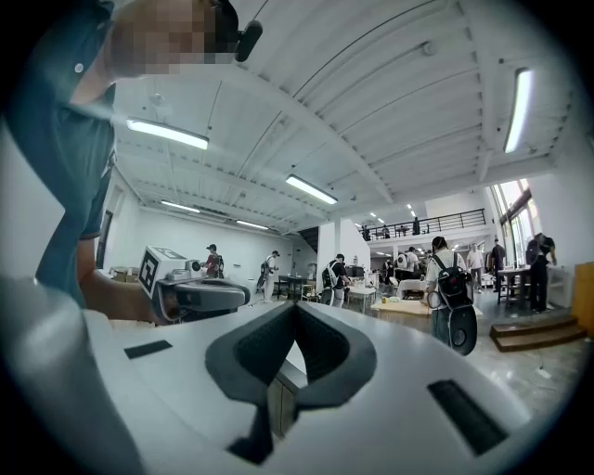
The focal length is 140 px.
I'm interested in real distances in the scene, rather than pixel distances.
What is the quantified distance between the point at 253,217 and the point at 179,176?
8.119 ft

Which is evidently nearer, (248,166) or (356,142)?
(356,142)

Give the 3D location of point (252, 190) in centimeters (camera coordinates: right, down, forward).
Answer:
(-97.3, -95.1, 282.9)

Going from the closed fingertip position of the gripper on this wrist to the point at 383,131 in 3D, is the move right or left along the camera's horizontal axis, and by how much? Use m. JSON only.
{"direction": "right", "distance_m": 1.057}

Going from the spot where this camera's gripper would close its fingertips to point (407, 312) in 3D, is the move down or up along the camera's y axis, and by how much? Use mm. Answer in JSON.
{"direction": "down", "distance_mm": 884}

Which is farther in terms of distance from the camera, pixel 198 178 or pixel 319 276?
pixel 319 276

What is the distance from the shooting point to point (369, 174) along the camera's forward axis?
6.483 ft

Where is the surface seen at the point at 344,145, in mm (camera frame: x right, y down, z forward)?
(594, -1162, 1578)

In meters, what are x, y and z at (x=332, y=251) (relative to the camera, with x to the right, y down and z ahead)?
(1.126, 0.551, 4.536)

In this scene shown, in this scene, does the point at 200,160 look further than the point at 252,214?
No

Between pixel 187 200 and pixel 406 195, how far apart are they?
5558 millimetres

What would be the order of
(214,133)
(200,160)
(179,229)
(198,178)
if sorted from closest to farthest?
(214,133)
(200,160)
(198,178)
(179,229)

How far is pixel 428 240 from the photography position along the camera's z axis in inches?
198.59

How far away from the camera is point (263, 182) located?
9.079 feet

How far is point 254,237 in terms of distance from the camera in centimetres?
516.0

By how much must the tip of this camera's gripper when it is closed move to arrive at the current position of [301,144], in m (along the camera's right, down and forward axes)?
(0.042, -1.313, 1.634)

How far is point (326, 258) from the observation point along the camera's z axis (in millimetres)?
4435

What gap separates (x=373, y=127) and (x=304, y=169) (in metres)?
1.256

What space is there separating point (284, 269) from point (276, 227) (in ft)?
5.989

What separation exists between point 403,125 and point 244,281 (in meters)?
5.876

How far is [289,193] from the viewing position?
317.6cm

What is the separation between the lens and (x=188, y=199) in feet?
10.976

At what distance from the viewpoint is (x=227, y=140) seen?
165.3 cm

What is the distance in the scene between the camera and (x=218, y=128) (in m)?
1.426

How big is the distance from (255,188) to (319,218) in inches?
86.75

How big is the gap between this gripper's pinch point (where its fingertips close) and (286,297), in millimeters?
5264

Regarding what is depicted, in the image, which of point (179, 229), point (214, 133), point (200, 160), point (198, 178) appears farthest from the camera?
point (179, 229)
